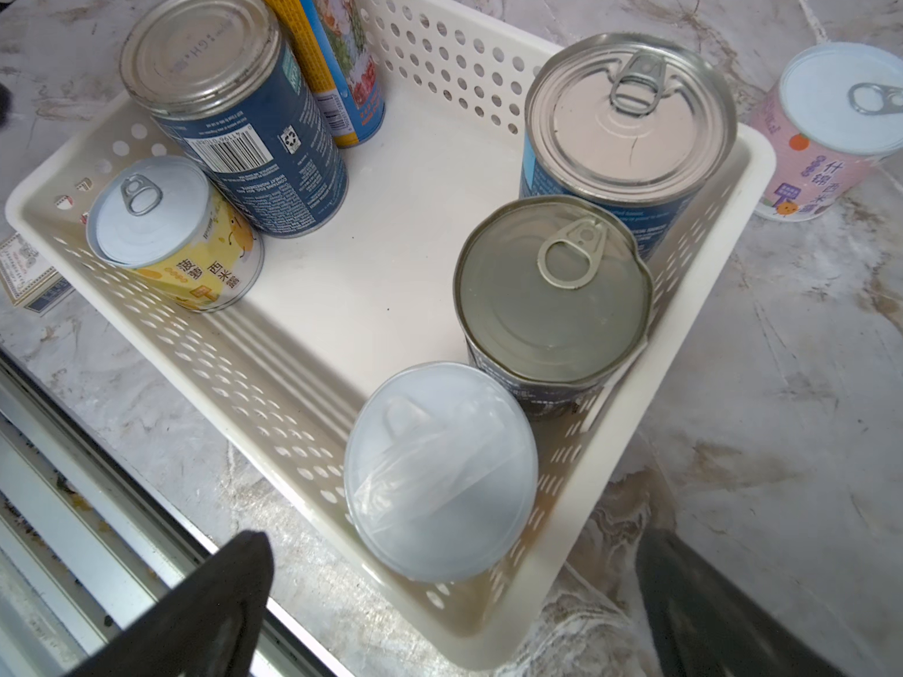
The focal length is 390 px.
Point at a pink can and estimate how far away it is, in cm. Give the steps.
Location: (824, 145)
Edge pixels: (782, 73), (864, 177)
Apparent span = sqrt((864 - 782)^2 + (177 - 73)^2) = 132 px
Real span ≈ 7.2 cm
Depth = focal length * real span / apparent span = 390 * 7.2 / 132 = 21.3 cm
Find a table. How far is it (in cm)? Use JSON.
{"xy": [812, 402], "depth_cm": 22.6}
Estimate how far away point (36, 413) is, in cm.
27.3
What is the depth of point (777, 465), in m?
0.22
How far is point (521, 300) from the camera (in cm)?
14.9
